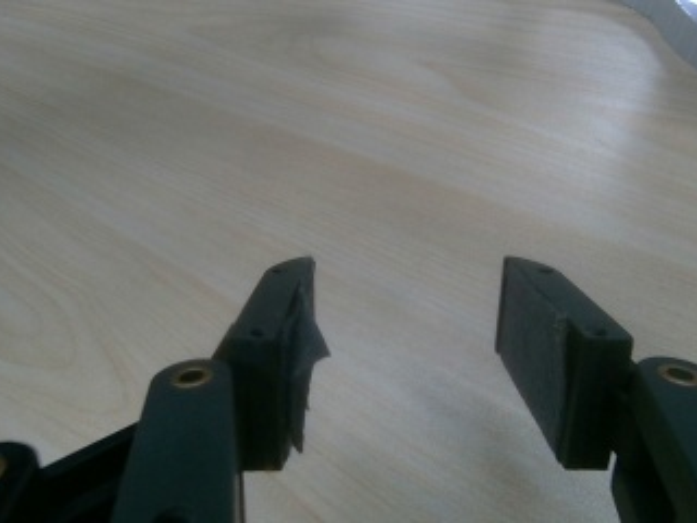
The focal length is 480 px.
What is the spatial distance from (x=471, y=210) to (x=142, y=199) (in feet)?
0.537

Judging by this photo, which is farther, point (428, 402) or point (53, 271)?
point (53, 271)

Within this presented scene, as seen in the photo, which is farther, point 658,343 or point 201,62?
point 201,62

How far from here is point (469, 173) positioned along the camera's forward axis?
0.212 meters

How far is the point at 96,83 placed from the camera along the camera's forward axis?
0.324 m

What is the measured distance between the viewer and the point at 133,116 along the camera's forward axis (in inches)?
11.48

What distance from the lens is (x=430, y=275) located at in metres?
0.185

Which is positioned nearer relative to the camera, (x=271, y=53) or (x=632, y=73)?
(x=632, y=73)

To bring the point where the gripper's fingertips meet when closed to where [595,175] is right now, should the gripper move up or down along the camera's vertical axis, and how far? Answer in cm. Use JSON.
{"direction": "up", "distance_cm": 4.3}

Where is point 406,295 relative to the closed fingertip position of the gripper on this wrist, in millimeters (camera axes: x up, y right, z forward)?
(-7, 9, 70)

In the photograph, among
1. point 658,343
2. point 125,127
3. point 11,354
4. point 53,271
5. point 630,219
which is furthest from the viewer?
point 125,127

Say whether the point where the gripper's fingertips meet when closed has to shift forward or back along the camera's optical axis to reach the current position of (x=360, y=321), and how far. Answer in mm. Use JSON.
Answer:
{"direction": "forward", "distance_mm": 67}

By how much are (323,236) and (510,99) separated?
0.395 feet

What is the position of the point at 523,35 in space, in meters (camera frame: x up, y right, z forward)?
(0.129, 0.100, 0.266)

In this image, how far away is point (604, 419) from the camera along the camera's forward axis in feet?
0.236

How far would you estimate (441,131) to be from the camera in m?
0.231

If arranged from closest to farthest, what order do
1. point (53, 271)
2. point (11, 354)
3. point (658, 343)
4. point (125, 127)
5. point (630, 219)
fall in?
point (658, 343) < point (630, 219) < point (11, 354) < point (53, 271) < point (125, 127)

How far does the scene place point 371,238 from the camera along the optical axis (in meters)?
0.201

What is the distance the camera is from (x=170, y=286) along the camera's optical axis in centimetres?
20.7

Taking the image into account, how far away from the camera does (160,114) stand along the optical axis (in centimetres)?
28.7

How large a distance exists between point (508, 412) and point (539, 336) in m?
0.080

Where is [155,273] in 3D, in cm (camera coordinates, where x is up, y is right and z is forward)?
(-0.5, -8.5, 21.3)

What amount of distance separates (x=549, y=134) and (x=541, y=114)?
0.015 metres

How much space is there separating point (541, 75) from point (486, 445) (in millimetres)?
192

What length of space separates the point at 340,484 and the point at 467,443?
41 mm

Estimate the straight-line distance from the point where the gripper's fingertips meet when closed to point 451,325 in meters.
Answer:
0.066

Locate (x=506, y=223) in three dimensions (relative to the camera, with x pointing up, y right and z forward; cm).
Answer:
(1.6, 6.5, 19.2)
